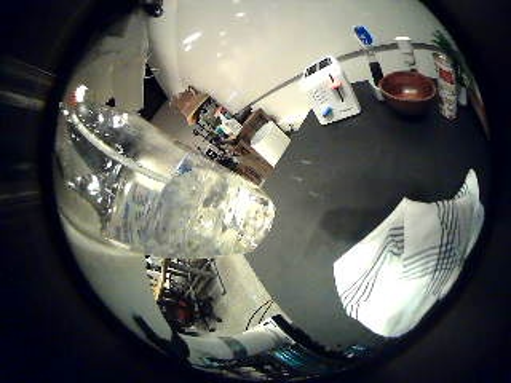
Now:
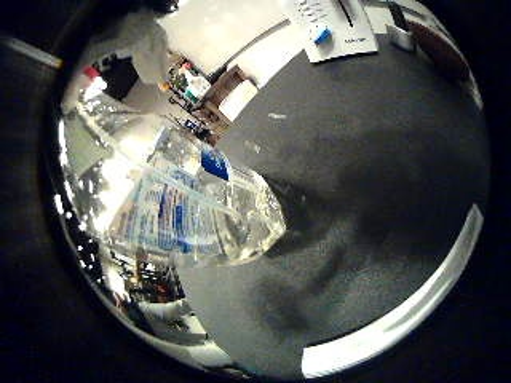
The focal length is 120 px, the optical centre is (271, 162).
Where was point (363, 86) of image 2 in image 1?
[347, 146]
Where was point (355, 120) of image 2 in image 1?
[340, 166]
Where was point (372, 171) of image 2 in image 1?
[345, 186]
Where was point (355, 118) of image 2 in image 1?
[340, 165]
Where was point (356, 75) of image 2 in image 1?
[345, 137]
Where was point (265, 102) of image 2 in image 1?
[297, 153]
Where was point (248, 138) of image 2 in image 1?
[291, 174]
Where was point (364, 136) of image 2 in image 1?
[343, 173]
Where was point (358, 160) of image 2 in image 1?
[340, 183]
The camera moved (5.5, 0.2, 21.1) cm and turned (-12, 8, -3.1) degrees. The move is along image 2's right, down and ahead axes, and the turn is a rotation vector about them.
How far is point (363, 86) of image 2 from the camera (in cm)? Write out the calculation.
Match in image 1: (347, 146)
Lens distortion: too large to triangulate
Depth ≈ 12.4 cm
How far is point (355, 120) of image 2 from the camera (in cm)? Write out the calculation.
Match in image 1: (340, 166)
Lens distortion: too large to triangulate
Depth ≈ 11.3 cm
